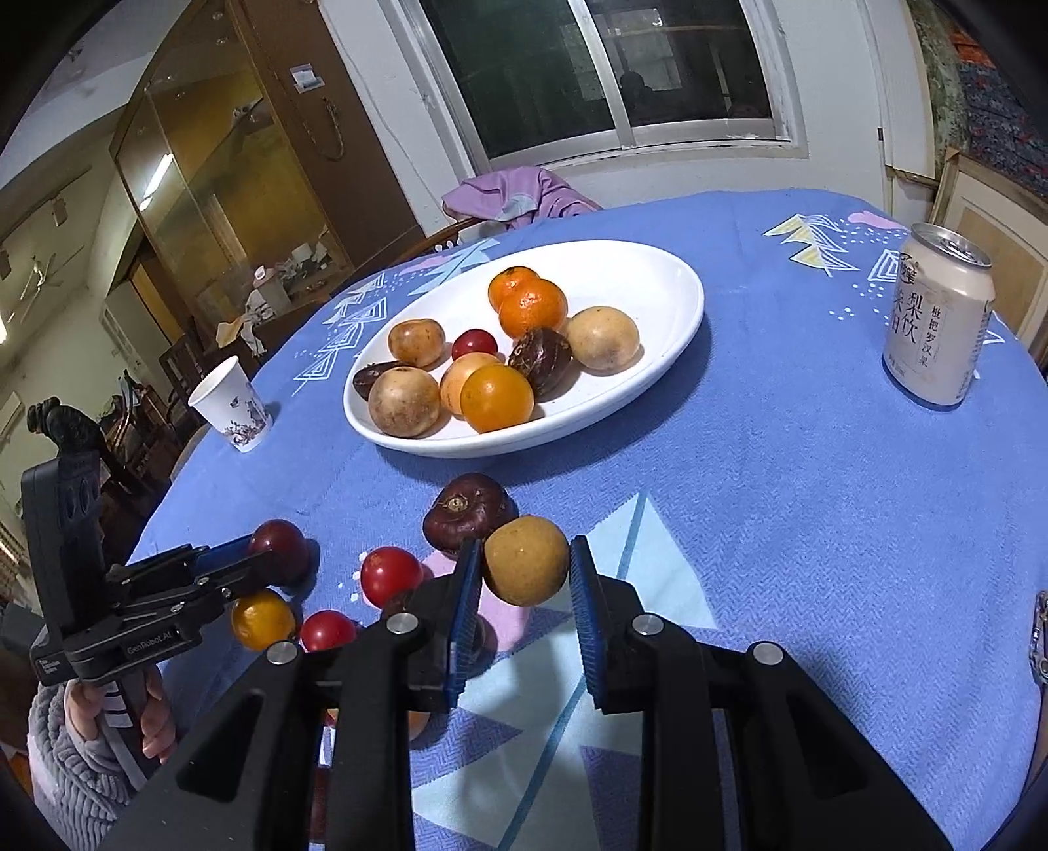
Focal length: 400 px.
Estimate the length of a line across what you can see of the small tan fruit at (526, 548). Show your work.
Actual size ≈ 2.8 cm
Edges: (526, 514), (526, 607)
Size in pixels = 607 − 514 = 93 px
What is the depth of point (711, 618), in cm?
12.9
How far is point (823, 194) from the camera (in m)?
0.330
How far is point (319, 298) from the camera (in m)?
1.027
